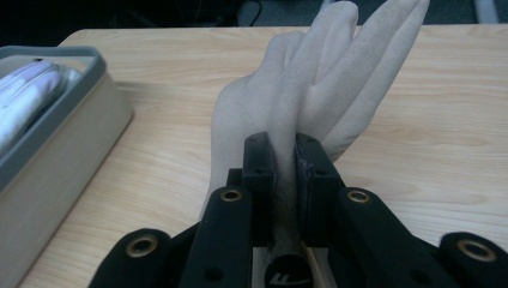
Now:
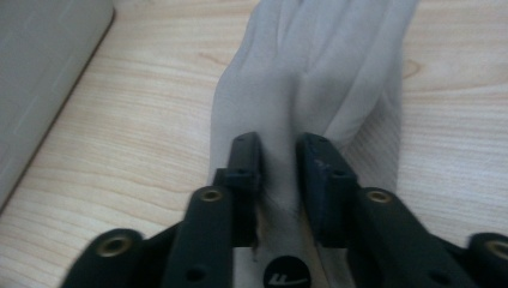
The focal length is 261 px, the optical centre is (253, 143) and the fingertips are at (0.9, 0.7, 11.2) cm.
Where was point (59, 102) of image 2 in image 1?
[88, 178]
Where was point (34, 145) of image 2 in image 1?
[68, 208]
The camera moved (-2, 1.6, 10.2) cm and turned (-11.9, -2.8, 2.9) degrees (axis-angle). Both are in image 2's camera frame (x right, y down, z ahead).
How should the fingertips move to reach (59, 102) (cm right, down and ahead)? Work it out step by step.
In image 1: (88, 178)
Lens distortion: small
Without the rotation = (88, 178) rotated by (11.9, 2.8, -2.9) degrees = (107, 131)
Parallax in x = 107 - 59 = 48 px
Pixels from centre = 107 - 253 = -146 px
Depth = (focal length × move right - pixels from centre × move ahead) / parallax = (261 × (-2) - (-146) × 10.2) / 48 = (-522 - (-1489.2)) / 48 = 967.2 / 48 = 20.2 cm
Right of the camera ≈ -15.2 cm
Down from the camera ≈ -3.2 cm
From the fingertips = (right, down, depth) - fingertips = (-15.2, -3.2, 20.2) - (0.9, 0.7, 11.2) = (-16.1, -3.9, 9.0) cm
Between the fingers? no
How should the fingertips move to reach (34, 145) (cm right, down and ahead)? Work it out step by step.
In image 1: (68, 208)
Lens distortion: small
Without the rotation = (68, 208) rotated by (11.9, 2.8, -2.9) degrees = (94, 160)
Parallax in x = 94 - 34 = 60 px
Pixels from centre = 94 - 253 = -159 px
Depth = (focal length × move right - pixels from centre × move ahead) / parallax = (261 × (-2) - (-159) × 10.2) / 60 = (-522 - (-1621.8)) / 60 = 1099.8 / 60 = 18.3 cm
Right of the camera ≈ -15.5 cm
Down from the camera ≈ 0.2 cm
From the fingertips = (right, down, depth) - fingertips = (-15.5, 0.2, 18.3) - (0.9, 0.7, 11.2) = (-16.4, -0.5, 7.1) cm
Between the fingers? no
